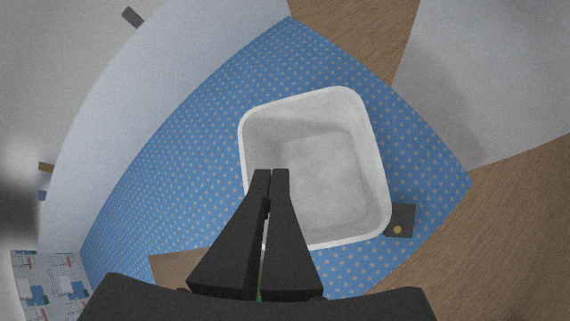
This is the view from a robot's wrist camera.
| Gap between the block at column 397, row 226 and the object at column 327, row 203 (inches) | 2 |
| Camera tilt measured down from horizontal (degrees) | 72 |
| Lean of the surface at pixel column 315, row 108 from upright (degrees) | 0 |
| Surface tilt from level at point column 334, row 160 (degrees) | 0 |
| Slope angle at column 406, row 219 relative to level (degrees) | 0 |
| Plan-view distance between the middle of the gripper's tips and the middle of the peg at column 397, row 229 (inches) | 8 |
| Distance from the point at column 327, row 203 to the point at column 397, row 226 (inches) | 7 |
